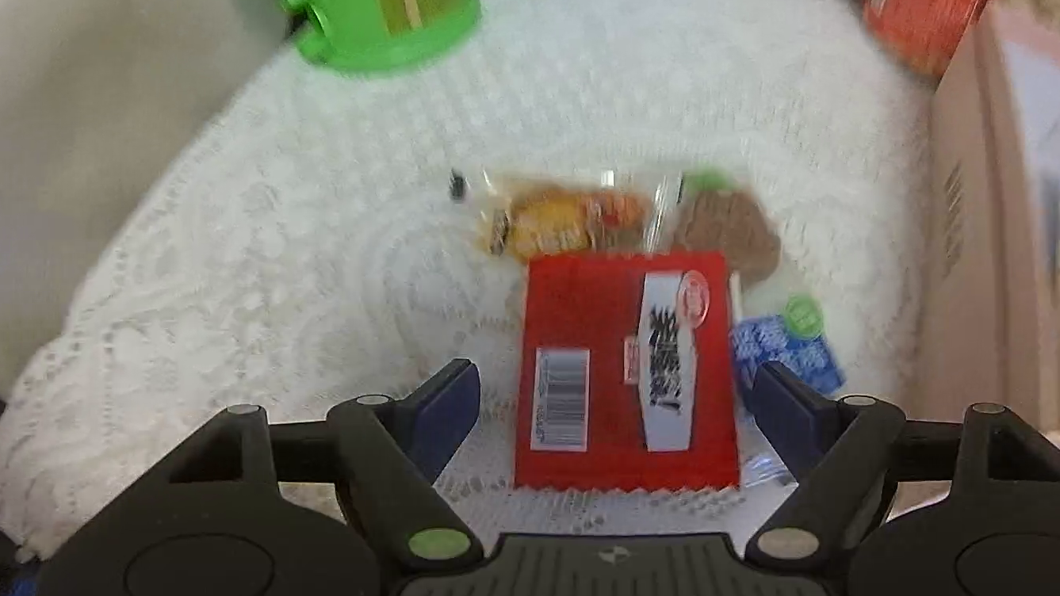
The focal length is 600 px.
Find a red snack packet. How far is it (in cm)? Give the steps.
Location: (626, 390)
Endpoints: (521, 373), (731, 370)
Apparent span = sqrt((731 - 521)^2 + (373 - 370)^2) = 210 px
Real span: about 6.1 cm
Distance from the camera = focal length * real span / apparent span = 600 * 6.1 / 210 = 17.4 cm
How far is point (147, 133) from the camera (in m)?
0.208
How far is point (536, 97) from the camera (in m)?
0.249
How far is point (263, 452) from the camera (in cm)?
6.7
